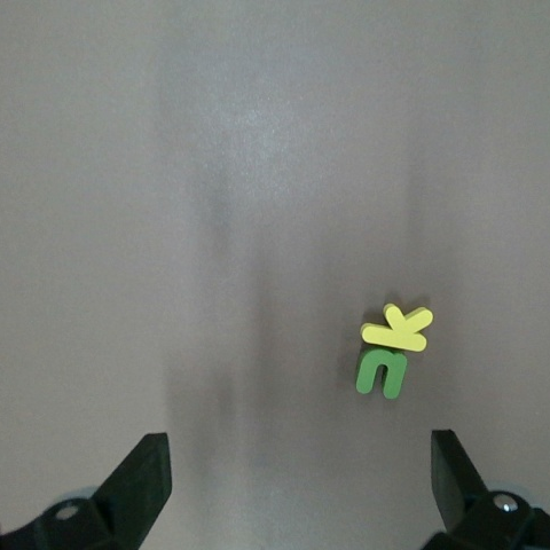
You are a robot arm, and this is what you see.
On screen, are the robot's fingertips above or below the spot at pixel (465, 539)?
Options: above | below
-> above
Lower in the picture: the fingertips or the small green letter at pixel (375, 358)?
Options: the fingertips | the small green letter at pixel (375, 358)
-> the fingertips
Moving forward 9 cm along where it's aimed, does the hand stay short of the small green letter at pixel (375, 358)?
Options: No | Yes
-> No
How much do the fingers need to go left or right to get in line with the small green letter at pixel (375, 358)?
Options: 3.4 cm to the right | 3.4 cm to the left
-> 3.4 cm to the right
